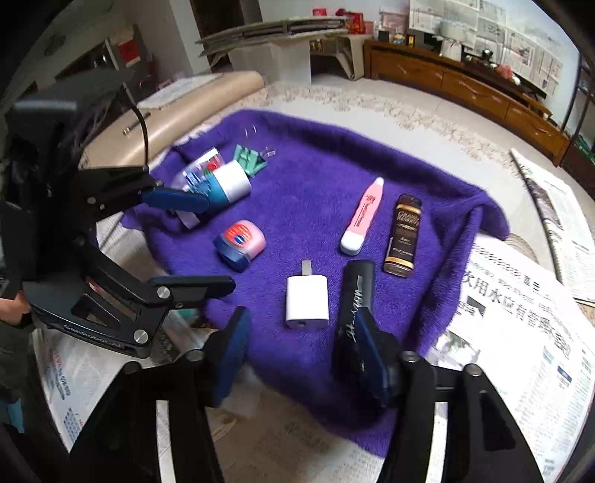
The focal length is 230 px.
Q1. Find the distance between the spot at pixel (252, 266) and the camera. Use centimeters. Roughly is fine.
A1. 18

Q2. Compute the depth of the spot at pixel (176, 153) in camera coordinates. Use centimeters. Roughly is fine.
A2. 24

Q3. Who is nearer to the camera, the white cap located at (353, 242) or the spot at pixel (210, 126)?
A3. white cap located at (353, 242)

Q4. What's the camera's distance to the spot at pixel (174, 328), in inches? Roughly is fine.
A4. 6

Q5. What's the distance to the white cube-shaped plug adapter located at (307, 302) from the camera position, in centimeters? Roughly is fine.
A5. 13

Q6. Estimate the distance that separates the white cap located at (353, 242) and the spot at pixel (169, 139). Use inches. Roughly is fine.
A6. 15

